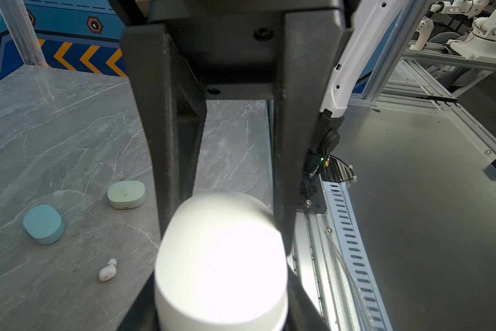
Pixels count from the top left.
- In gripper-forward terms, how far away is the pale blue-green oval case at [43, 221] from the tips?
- 20.7 cm.
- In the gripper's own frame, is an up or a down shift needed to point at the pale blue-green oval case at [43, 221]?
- The gripper should go down.
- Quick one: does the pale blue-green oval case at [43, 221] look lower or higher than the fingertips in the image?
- In the image, the pale blue-green oval case at [43, 221] appears higher than the fingertips.
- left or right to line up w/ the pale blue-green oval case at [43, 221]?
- Going by the photo, left.
